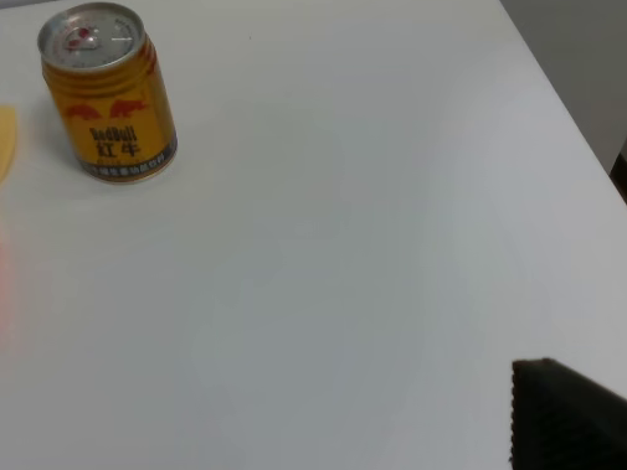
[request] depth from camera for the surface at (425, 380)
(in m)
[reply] About 0.367 metres
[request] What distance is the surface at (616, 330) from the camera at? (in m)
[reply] About 0.380 metres
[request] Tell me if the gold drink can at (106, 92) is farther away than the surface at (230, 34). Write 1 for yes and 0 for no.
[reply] 0
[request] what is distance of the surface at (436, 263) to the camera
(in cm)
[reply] About 41.2 centimetres
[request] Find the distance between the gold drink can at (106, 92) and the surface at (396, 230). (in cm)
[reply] About 17.4 centimetres
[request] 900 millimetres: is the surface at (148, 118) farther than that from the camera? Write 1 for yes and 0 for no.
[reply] 0
